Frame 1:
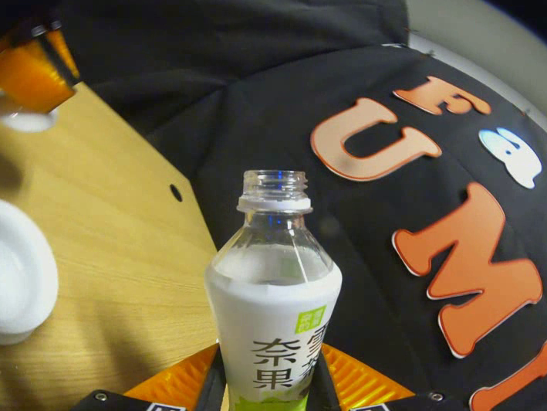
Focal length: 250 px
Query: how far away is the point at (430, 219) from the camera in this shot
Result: roughly 495 mm
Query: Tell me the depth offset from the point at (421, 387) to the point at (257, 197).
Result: roughly -218 mm
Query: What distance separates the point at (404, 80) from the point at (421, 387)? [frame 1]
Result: roughly 1169 mm
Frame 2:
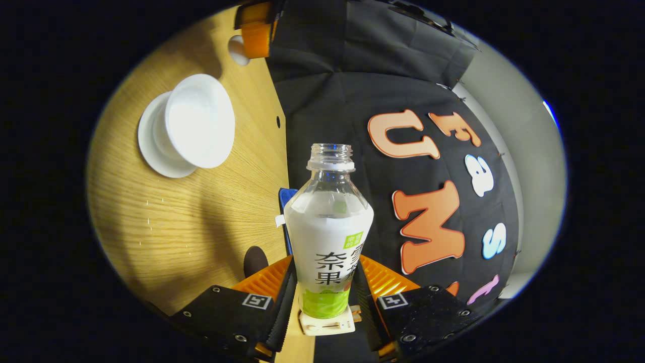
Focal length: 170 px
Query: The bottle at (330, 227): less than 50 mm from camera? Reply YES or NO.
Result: NO
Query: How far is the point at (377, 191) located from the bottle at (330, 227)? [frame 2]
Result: roughly 501 mm
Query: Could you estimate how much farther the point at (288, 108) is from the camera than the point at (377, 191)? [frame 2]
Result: roughly 100 mm
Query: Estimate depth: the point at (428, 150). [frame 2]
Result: roughly 579 mm
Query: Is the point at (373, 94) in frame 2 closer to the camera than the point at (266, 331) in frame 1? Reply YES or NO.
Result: NO
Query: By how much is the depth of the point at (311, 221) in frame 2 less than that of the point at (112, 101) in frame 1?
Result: 596 mm
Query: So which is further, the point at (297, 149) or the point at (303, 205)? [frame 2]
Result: the point at (297, 149)
